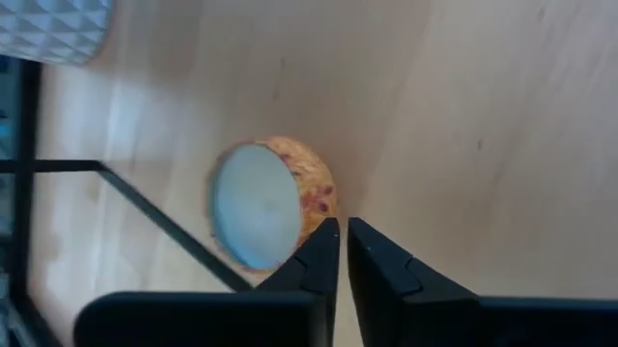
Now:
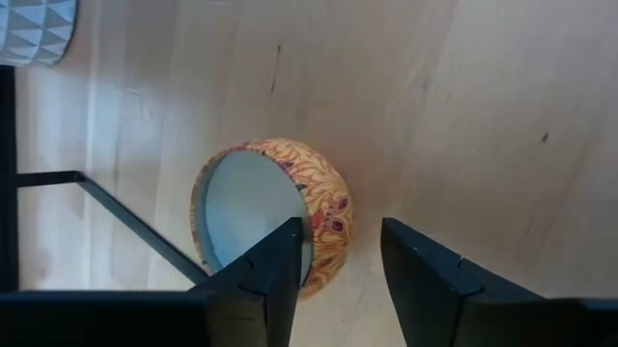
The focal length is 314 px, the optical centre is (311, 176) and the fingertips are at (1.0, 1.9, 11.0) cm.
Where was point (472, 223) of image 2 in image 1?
[426, 209]
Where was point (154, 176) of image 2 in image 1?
[166, 168]
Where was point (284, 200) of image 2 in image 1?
[281, 186]
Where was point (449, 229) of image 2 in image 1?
[409, 214]
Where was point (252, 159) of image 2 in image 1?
[258, 151]
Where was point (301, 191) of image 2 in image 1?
[296, 178]
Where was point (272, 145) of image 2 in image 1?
[275, 140]
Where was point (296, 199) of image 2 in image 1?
[291, 184]
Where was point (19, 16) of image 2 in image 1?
[59, 21]
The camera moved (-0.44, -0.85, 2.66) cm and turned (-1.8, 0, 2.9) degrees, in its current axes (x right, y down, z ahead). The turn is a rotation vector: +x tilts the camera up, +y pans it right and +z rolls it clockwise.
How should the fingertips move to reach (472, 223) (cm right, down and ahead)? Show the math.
Same point in image 1: (426, 209)
Lens distortion: small
With the camera's turn undone = (426, 209) rotated by (1.8, 0, -2.9) degrees = (427, 193)
Shift in x = 427 − 472 = -45 px
Pixels from centre = 427 − 311 = 116 px
Depth = (focal length × move right − pixels from centre × move ahead) / shift = (314 × (-0.44) − 116 × 2.66) / (-45) = (-138.16 − 308.56) / (-45) = -446.72 / (-45) = 9.9 cm
Right of the camera = (x − centre x) × depth / focal length = (472 − 311) × 9.9 / 314 = 5.1 cm
Down from the camera = (y − centre y) × depth / focal length = (223 − 176) × 9.9 / 314 = 1.5 cm
From the fingertips = (right, down, depth) − fingertips = (5.1, 1.5, 9.9) − (1.0, 1.9, 11.0) = (4.1, -0.4, -1.1) cm
Between the fingers? maybe
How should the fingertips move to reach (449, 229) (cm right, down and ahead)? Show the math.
Same point in image 1: (409, 214)
Lens distortion: small
With the camera's turn undone = (409, 214) rotated by (1.8, 0, -2.9) degrees = (410, 199)
Shift in x = 410 − 449 = -39 px
Pixels from centre = 410 − 311 = 99 px
Depth = (focal length × move right − pixels from centre × move ahead) / shift = (314 × (-0.44) − 99 × 2.66) / (-39) = (-138.16 − 263.34) / (-39) = -401.5 / (-39) = 10.3 cm
Right of the camera = (x − centre x) × depth / focal length = (449 − 311) × 10.3 / 314 = 4.5 cm
Down from the camera = (y − centre y) × depth / focal length = (229 − 176) × 10.3 / 314 = 1.7 cm
From the fingertips = (right, down, depth) − fingertips = (4.5, 1.7, 10.3) − (1.0, 1.9, 11.0) = (3.5, -0.2, -0.7) cm
Between the fingers? maybe
